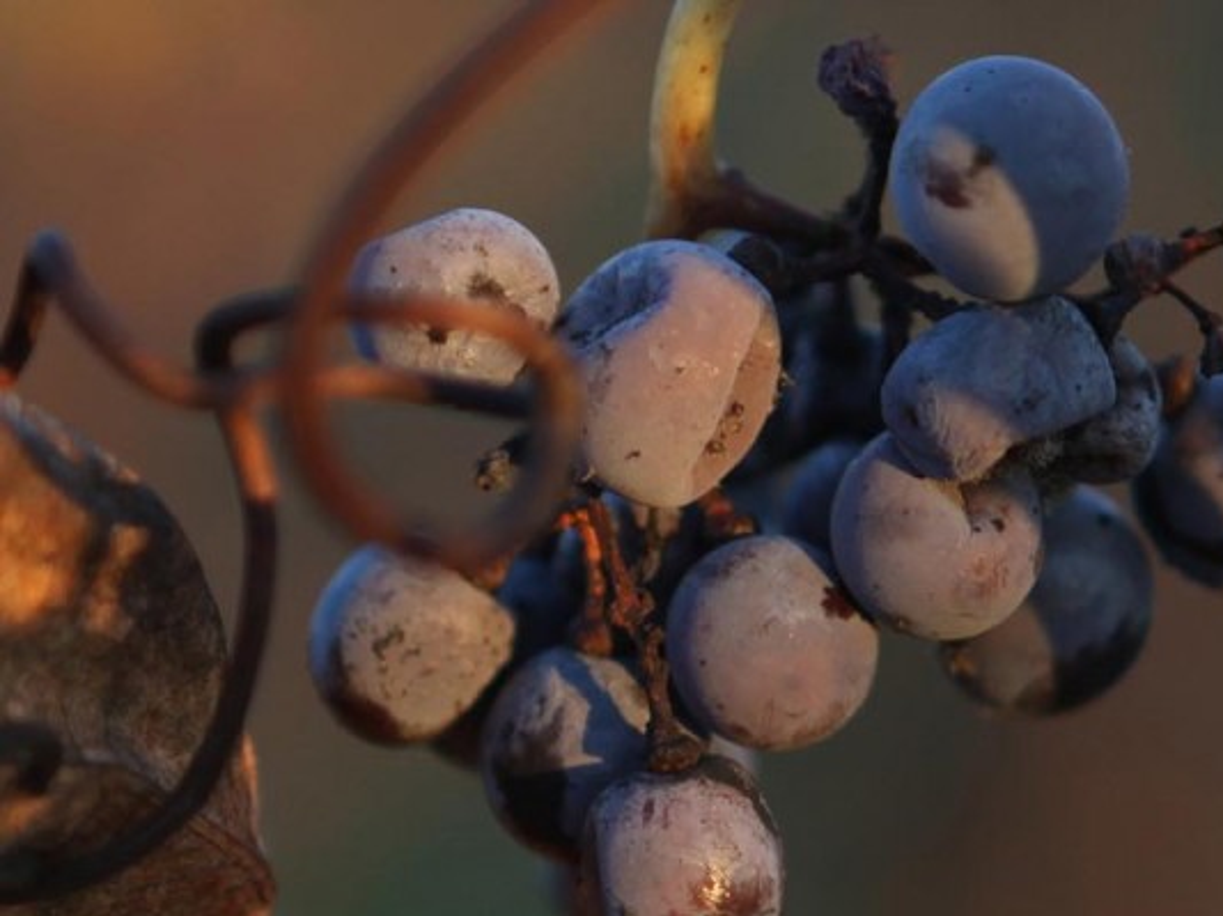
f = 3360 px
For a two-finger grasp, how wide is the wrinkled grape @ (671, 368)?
10 millimetres
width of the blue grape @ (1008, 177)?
13 millimetres
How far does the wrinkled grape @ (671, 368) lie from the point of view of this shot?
172 millimetres
